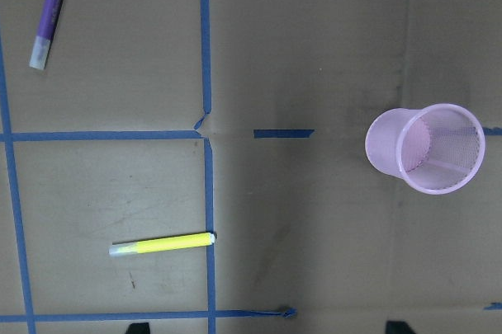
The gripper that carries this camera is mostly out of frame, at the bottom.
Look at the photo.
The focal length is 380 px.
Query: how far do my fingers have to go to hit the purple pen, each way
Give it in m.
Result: 0.227 m to the left; 0.214 m up; 0.294 m forward
